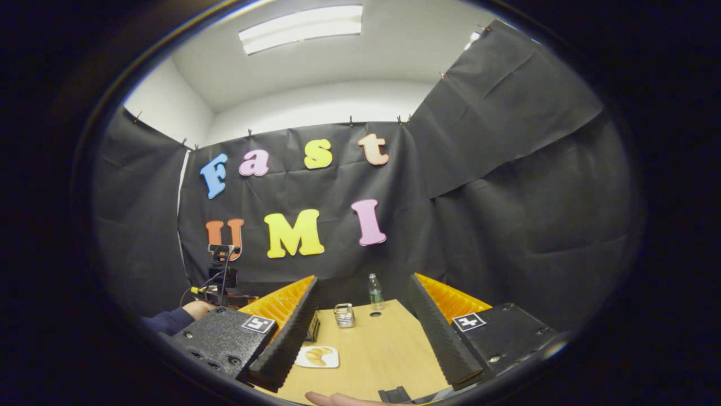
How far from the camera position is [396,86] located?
2134 millimetres

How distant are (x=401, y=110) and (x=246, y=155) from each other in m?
1.781

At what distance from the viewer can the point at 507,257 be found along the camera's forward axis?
1.698ft

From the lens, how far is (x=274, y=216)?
102.5cm

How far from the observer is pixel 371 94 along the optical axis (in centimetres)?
196.8

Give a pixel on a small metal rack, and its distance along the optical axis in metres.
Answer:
(342,315), 0.586 metres

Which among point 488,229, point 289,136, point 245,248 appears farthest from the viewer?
point 289,136

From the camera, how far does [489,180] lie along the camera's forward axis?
63.1 centimetres

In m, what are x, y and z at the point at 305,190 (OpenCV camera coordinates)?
(-0.362, -0.116, 1.120)

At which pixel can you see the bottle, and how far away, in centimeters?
[374, 290], 73.0 centimeters

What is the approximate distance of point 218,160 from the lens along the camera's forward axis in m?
1.062

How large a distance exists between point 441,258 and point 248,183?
4.497ft

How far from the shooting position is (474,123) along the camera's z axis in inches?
25.67

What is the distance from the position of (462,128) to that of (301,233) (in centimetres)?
111.5

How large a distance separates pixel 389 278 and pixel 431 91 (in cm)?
141.1

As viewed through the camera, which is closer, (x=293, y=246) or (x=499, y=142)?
(x=499, y=142)

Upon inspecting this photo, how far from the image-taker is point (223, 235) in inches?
35.59

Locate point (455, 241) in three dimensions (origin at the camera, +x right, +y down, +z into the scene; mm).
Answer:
(513, 212, 877)

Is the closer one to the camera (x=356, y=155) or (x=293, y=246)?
(x=293, y=246)
